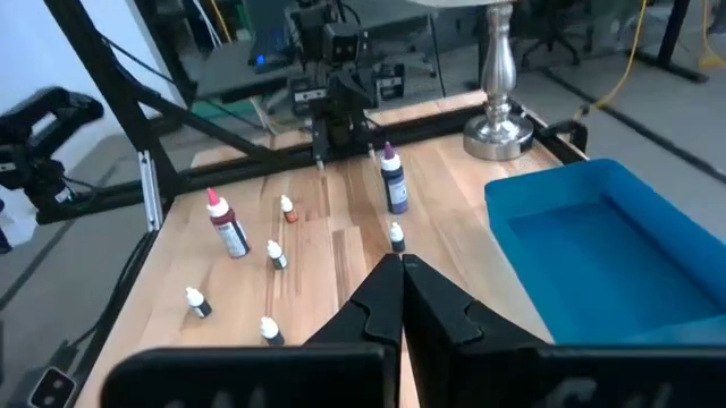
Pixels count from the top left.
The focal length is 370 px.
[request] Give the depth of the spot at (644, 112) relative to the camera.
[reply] 222.4 centimetres.
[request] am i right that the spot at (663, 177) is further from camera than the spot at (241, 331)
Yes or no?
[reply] Yes.
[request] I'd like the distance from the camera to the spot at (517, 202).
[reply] 52.4 centimetres.
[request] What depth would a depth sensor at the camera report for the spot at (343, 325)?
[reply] 6.4 centimetres.
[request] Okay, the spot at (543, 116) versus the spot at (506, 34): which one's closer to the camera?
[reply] The spot at (506, 34).
